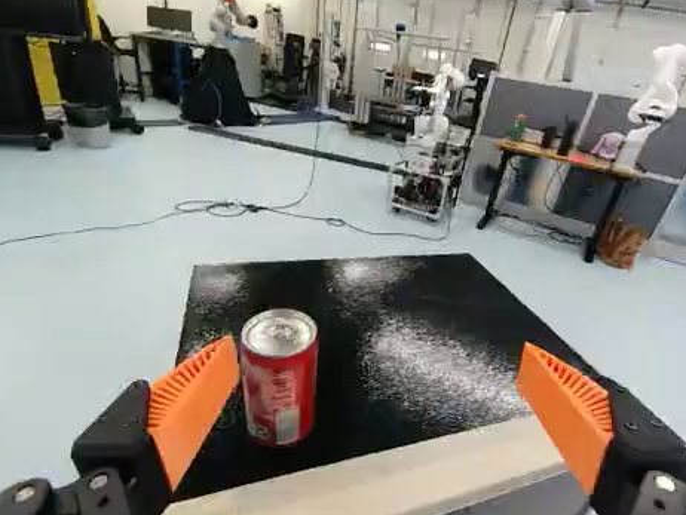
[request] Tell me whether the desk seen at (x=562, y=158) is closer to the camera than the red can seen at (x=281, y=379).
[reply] no
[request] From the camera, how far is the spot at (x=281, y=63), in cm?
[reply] 805.2 centimeters
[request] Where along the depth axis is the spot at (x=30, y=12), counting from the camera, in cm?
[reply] 301.1 centimeters
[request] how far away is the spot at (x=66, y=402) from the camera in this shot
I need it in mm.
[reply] 1206 millimeters
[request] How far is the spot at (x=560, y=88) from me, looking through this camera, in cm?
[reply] 287.0 centimeters
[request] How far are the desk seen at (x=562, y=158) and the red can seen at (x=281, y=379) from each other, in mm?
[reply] 2939 millimeters
